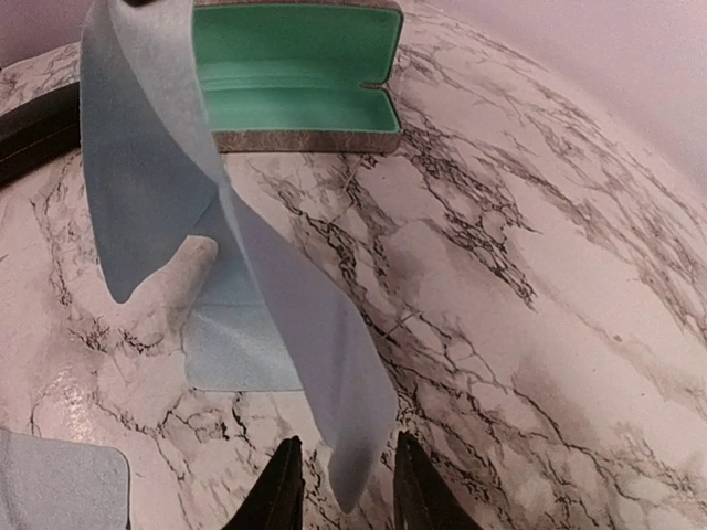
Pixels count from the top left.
Say whether the surface at (x=544, y=487) sits closer to the lens than the surface at (x=81, y=212) does. Return a boolean.
Answer:
True
Say whether the surface at (x=45, y=457) sits closer to the lens than the surface at (x=652, y=137) does. Return a boolean.
Answer:
True
Say whether the surface at (x=383, y=13) sits closer to the lens than the surface at (x=241, y=320) does. Return a boolean.
Answer:
False
Checking: how far is the surface at (x=574, y=60) from my camera right now, in cm?
Answer:
39.7
